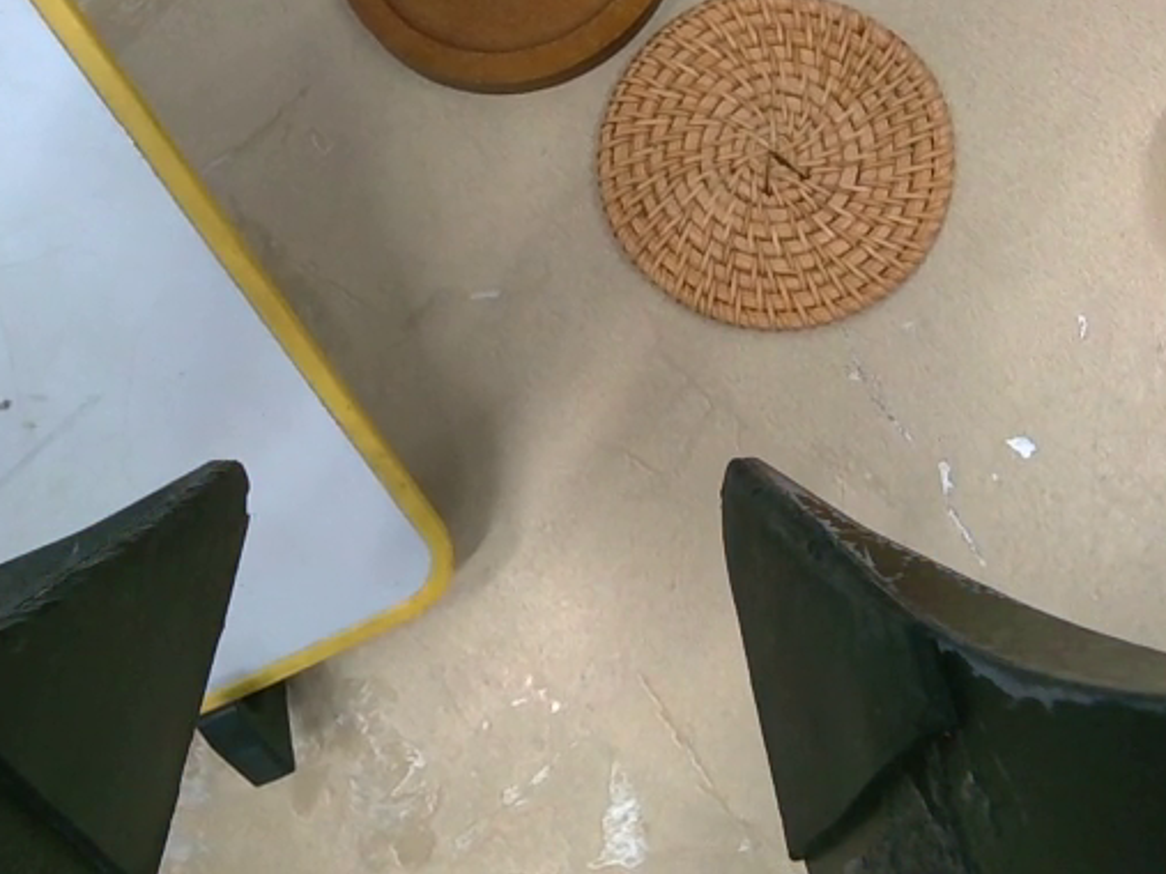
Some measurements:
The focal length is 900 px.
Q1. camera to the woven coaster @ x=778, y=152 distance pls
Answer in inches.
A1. 10.0 in

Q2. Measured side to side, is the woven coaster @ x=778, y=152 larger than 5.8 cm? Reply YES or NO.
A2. YES

